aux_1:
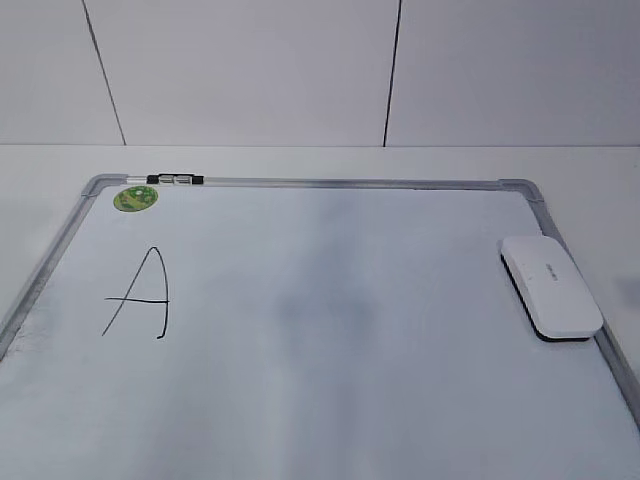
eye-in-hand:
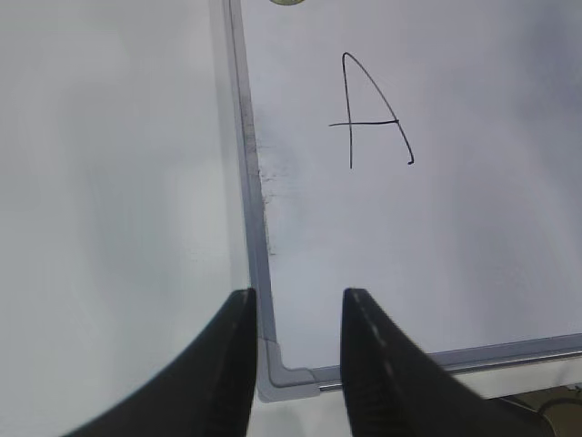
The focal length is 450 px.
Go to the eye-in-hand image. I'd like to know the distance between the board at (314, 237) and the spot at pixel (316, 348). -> Approx. 3.5 inches.
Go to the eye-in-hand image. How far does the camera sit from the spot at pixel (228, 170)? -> Approx. 15.9 inches.
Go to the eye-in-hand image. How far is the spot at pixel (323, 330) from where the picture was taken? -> Approx. 14.1 inches.
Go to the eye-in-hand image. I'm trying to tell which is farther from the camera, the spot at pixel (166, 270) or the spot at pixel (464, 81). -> The spot at pixel (464, 81).
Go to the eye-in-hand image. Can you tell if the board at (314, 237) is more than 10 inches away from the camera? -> Yep.
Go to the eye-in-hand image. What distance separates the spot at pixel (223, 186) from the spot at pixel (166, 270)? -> Approx. 3.4 inches.
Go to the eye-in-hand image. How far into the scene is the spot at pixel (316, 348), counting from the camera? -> Approx. 13.9 inches.
